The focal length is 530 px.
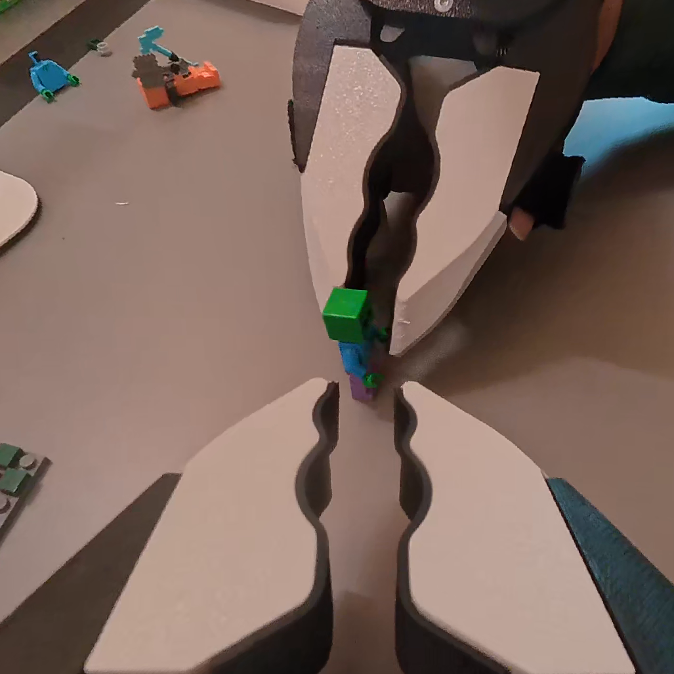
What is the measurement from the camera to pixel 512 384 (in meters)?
0.192

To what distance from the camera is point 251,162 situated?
0.971ft

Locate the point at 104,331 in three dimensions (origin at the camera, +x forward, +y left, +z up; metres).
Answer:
(0.229, 0.094, -0.001)

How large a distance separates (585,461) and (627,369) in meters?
0.044

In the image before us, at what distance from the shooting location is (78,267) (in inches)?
10.08

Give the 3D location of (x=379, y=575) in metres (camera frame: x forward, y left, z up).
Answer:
(0.152, -0.014, -0.074)

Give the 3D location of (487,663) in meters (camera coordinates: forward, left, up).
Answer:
(0.057, -0.019, -0.040)

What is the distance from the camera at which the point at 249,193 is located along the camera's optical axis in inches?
11.03

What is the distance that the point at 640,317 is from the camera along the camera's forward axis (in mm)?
206

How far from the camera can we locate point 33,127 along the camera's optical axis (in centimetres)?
33.6

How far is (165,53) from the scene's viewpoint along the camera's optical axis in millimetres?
337

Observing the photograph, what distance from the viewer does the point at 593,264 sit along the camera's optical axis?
227 millimetres

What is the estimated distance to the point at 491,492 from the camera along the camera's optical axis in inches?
3.38
